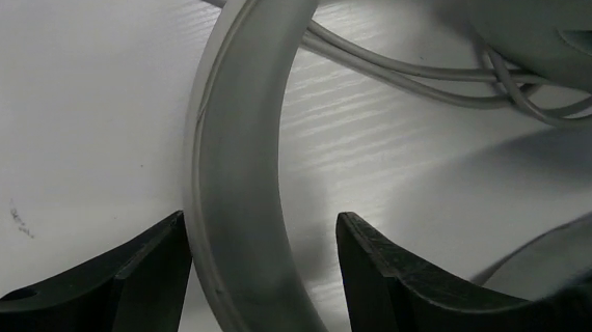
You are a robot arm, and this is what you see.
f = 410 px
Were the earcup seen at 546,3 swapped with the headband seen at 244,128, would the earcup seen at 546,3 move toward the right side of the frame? no
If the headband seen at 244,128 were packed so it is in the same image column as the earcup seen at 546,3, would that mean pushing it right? yes
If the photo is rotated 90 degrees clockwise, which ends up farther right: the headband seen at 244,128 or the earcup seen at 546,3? the earcup
